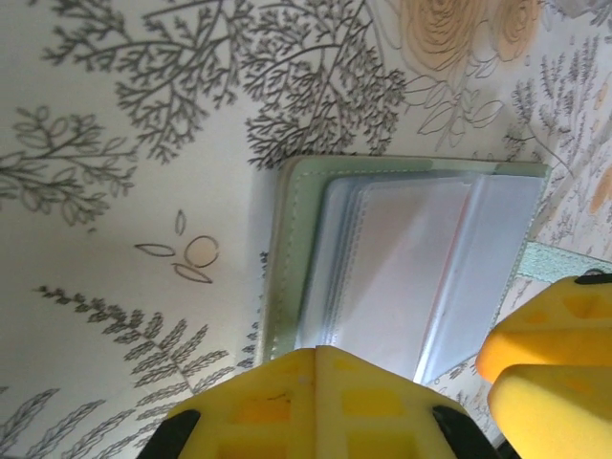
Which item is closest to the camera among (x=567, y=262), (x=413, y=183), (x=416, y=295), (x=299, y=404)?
(x=299, y=404)

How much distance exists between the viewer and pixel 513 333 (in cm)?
9.7

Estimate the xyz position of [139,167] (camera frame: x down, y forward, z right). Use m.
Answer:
(-0.011, 0.064, -0.029)

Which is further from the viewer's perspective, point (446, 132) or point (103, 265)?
point (446, 132)

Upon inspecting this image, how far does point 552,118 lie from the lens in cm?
17.0

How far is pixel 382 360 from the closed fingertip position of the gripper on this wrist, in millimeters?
46

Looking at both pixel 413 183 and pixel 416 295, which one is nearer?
pixel 413 183

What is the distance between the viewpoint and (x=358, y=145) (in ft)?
0.314

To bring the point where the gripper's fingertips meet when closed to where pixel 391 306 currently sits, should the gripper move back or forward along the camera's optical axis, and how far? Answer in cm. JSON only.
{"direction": "forward", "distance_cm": 2.8}

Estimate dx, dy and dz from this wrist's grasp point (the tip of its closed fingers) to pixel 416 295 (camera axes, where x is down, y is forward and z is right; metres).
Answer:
(-0.011, 0.037, 0.036)

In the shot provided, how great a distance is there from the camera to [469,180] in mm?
126

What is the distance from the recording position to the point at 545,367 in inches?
3.29

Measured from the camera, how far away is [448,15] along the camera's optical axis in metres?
0.100

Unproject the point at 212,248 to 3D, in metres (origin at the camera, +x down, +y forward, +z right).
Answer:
(0.004, 0.079, -0.021)

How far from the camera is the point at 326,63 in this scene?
81 mm

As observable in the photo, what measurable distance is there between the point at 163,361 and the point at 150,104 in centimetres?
5.4

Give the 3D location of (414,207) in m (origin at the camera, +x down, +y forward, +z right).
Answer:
(-0.007, 0.110, 0.031)

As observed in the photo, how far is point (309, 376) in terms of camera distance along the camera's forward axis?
0.075 meters

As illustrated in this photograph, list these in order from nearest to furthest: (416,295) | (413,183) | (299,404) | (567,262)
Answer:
(299,404), (413,183), (416,295), (567,262)

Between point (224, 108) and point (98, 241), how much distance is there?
33 millimetres

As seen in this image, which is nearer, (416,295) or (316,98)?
(316,98)

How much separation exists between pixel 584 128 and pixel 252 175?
210 millimetres

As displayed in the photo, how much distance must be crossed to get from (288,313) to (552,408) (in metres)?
0.061

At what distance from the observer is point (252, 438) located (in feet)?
0.194

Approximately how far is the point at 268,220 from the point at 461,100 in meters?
0.077

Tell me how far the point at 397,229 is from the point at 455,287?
0.191ft

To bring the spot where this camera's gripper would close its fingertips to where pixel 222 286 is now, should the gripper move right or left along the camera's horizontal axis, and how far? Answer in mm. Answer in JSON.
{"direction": "left", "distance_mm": 22}
